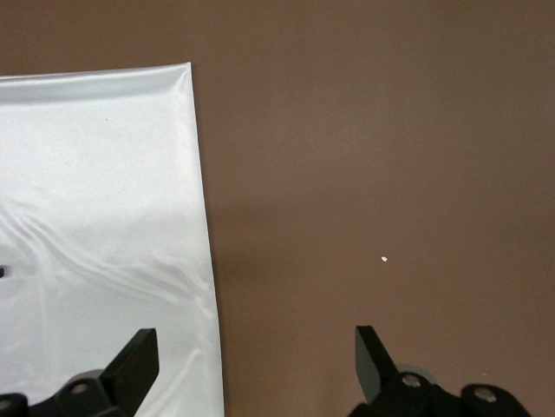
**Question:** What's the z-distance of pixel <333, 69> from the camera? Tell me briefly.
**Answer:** It's roughly 55.2 centimetres from the lens.

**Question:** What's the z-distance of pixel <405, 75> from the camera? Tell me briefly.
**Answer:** It's roughly 55.4 centimetres from the lens.

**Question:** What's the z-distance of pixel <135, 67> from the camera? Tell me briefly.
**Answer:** It's roughly 54.9 centimetres from the lens.

